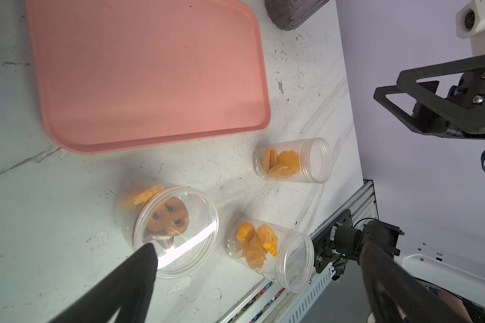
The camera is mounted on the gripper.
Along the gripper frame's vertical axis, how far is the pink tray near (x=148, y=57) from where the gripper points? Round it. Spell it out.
up: two inches
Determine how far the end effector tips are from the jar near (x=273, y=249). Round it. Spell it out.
seven inches
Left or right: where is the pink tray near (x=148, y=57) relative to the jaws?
left
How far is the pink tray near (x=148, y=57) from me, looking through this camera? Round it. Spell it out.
ten inches
